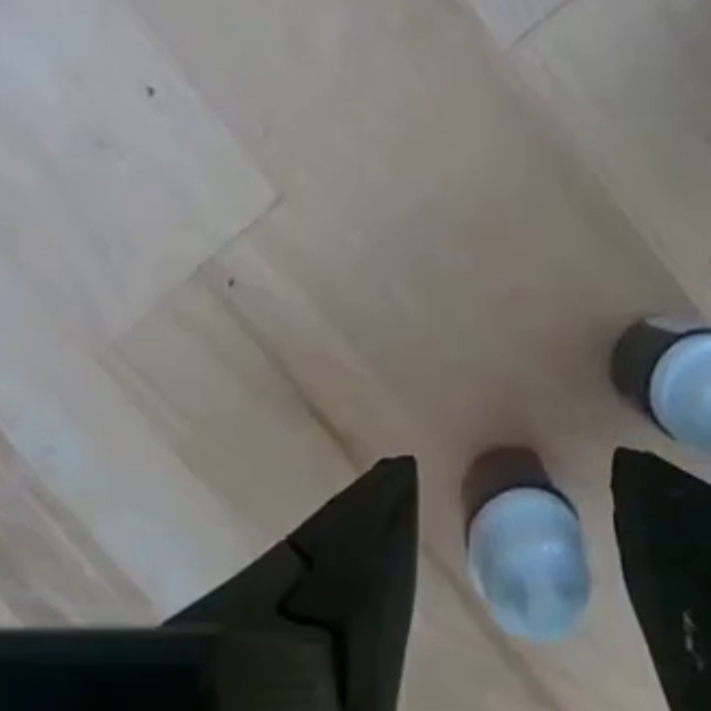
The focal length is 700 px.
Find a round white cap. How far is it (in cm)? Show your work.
Location: (529, 569)
Opposite edges: (528, 488), (528, 638)
Apparent size = 638 − 488 = 150 px
Real size ≈ 2.4 cm
Distance = focal length × real size ÷ apparent size = 700 × 2.4 ÷ 150 = 11.2 cm
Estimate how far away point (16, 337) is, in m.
0.13
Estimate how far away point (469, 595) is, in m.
0.14
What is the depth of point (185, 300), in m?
0.13
